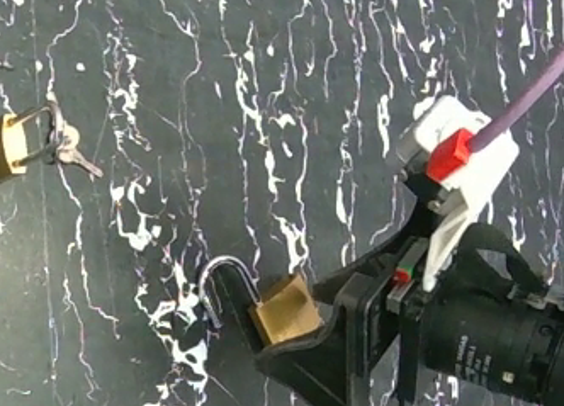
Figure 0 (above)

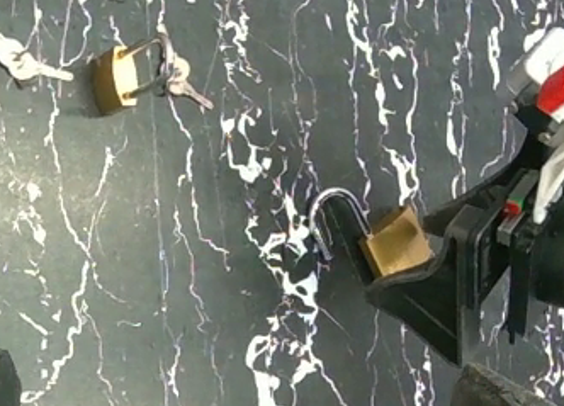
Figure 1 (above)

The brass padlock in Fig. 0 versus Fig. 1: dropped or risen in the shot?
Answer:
dropped
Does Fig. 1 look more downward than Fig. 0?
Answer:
yes
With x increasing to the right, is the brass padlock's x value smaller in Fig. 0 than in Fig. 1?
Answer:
yes
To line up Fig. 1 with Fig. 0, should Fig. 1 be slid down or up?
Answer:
down
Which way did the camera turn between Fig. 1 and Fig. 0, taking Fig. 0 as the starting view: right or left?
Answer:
left
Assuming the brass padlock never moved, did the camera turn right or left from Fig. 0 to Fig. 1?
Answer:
left
